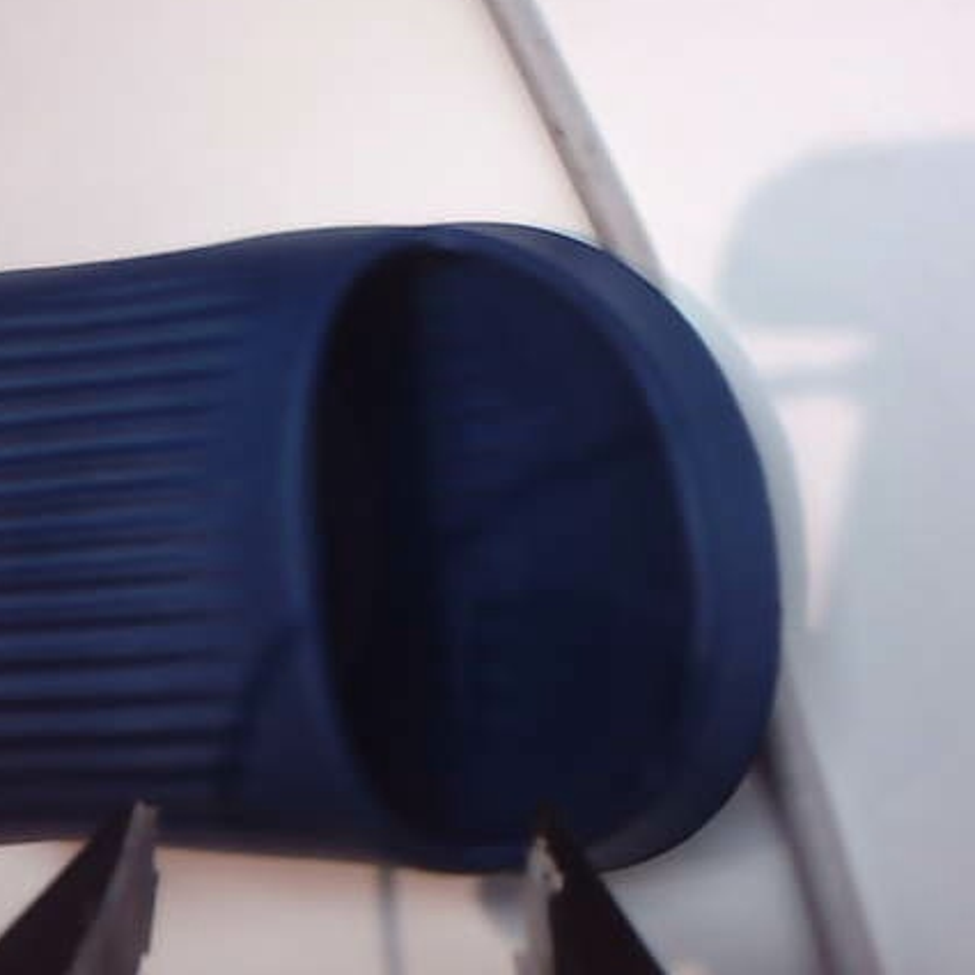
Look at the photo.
Is the blue slipper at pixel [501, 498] less than 30 millimeters away from the gripper tips or not?
[A] Yes
[B] No
B
